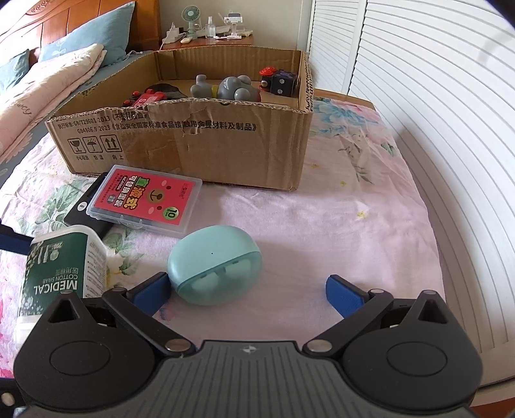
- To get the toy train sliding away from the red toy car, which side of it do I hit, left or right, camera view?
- left
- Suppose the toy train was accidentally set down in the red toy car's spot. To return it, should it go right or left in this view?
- right
